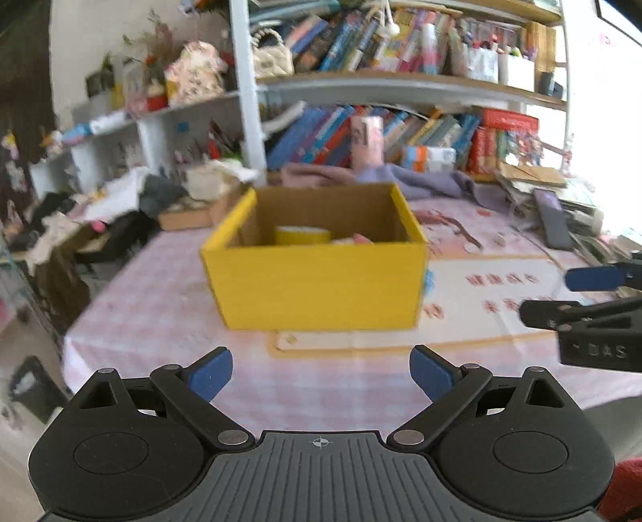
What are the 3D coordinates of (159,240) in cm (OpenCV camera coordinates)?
(-37.7, -8.4, 61.4)

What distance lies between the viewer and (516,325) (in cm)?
33.2

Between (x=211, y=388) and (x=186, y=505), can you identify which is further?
(x=211, y=388)

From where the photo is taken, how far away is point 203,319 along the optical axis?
1.262 feet

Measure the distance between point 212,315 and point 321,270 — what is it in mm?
185

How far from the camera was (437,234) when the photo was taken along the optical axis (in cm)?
54.9

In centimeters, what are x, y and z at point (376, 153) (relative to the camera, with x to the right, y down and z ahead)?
(14.2, -32.5, 73.1)

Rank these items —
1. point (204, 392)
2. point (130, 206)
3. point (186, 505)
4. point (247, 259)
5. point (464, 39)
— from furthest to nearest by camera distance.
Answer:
1. point (130, 206)
2. point (464, 39)
3. point (247, 259)
4. point (204, 392)
5. point (186, 505)

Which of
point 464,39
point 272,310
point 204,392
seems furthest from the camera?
point 464,39

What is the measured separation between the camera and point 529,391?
69 mm

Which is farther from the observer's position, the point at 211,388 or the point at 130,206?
the point at 130,206

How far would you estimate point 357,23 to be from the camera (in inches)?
23.28

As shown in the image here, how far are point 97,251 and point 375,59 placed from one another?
35.09 inches

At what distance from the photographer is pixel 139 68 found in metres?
0.790

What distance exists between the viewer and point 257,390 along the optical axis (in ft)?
0.962

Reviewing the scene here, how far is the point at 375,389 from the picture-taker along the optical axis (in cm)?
28.8

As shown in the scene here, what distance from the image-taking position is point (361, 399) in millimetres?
278

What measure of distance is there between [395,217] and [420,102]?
2.090 feet

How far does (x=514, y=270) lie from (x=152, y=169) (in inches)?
42.14

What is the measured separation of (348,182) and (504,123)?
1.835 ft

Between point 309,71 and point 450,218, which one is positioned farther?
point 309,71

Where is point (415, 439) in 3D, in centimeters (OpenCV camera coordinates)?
(2.1, 3.6, 5.8)

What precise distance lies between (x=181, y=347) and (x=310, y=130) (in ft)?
2.262
